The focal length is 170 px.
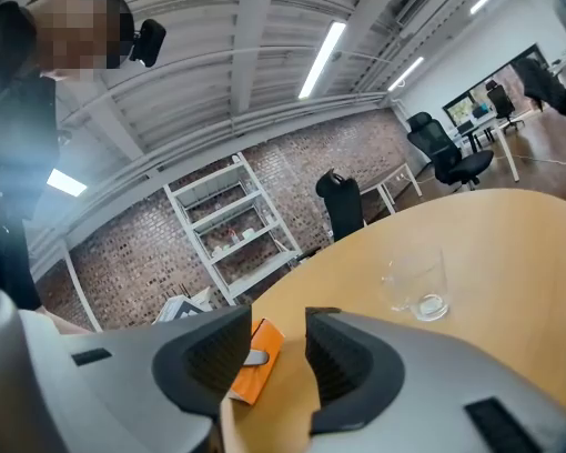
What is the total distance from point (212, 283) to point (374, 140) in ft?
15.644

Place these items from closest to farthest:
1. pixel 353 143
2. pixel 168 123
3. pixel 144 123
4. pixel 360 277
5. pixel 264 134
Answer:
1. pixel 360 277
2. pixel 144 123
3. pixel 168 123
4. pixel 264 134
5. pixel 353 143

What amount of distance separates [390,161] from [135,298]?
235.58 inches

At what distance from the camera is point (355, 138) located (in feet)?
11.756

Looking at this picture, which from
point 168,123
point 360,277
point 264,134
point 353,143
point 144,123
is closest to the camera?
point 360,277

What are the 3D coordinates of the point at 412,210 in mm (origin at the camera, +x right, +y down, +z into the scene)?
(505, -63, 574)

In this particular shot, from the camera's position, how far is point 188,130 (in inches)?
89.38

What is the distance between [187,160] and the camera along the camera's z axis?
95.85 inches

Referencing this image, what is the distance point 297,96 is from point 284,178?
1.317 m

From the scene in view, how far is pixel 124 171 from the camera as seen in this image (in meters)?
1.668

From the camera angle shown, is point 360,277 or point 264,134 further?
point 264,134

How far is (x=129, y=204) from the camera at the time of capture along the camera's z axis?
2110mm

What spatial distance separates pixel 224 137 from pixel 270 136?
89.4 centimetres

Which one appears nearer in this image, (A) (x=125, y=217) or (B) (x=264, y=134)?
(A) (x=125, y=217)

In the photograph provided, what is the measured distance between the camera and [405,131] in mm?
4405

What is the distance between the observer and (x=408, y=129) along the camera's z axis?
14.253 feet

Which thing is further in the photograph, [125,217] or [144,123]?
[125,217]

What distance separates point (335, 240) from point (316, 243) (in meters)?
1.420

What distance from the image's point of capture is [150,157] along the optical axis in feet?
5.821

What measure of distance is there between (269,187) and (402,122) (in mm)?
5250

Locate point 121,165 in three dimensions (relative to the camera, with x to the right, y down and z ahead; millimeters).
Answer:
(-2512, -958, 1922)

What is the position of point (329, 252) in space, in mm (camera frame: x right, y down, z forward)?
(216, 122, 776)

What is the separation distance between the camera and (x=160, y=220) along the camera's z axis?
2250mm
